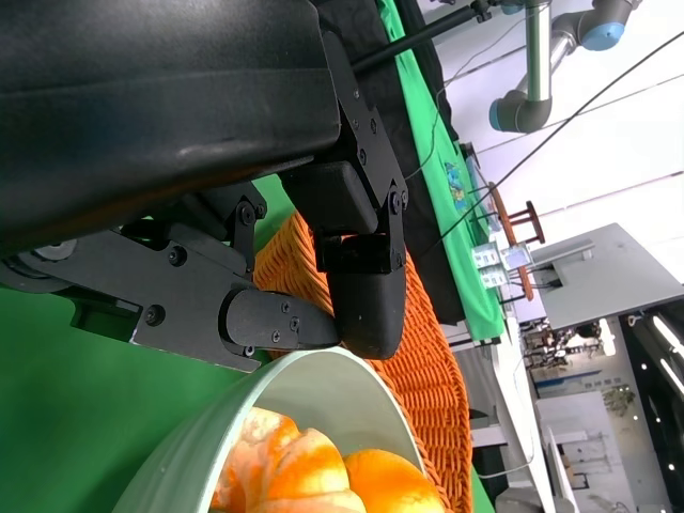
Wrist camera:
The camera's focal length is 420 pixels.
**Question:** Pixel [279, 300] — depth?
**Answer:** 5.1 inches

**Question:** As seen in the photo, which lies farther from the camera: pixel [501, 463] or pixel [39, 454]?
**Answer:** pixel [501, 463]

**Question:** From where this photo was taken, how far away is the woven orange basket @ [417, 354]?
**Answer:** 17.4 inches

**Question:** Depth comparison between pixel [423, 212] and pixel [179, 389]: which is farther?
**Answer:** pixel [423, 212]

